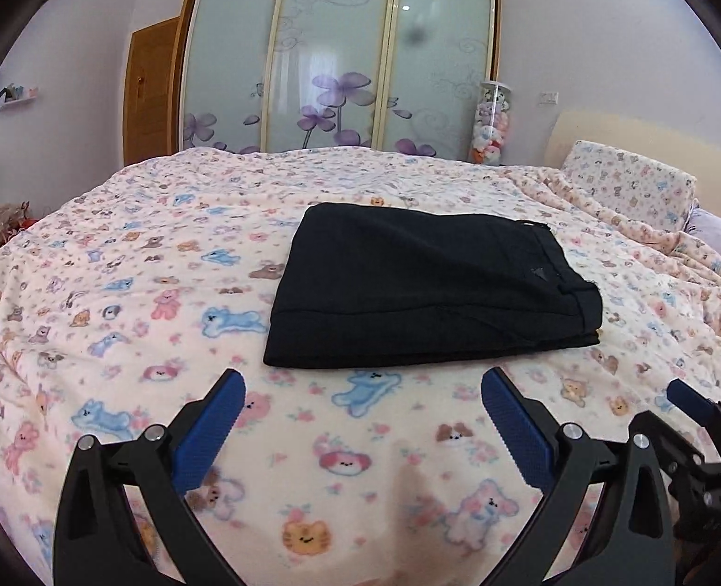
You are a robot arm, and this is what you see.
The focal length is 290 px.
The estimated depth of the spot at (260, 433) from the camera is 14.0 centimeters.
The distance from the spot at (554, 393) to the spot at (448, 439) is 10.8 centimeters.
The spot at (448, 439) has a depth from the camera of 14.6 centimeters.
